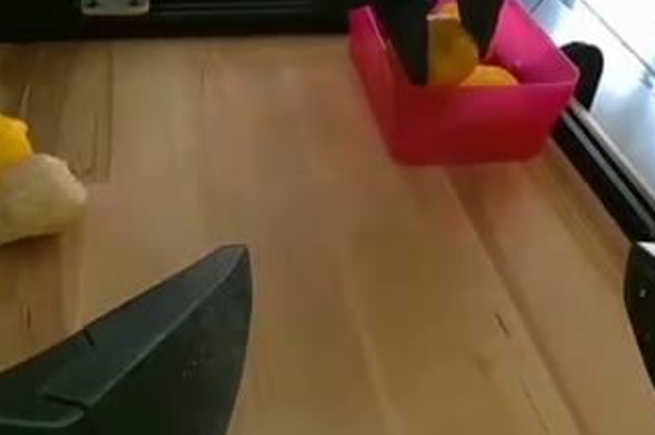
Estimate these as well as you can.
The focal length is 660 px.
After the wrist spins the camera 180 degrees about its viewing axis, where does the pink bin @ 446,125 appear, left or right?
Left
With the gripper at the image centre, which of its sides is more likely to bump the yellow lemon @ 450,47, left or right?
Right
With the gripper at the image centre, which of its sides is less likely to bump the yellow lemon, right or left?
Left
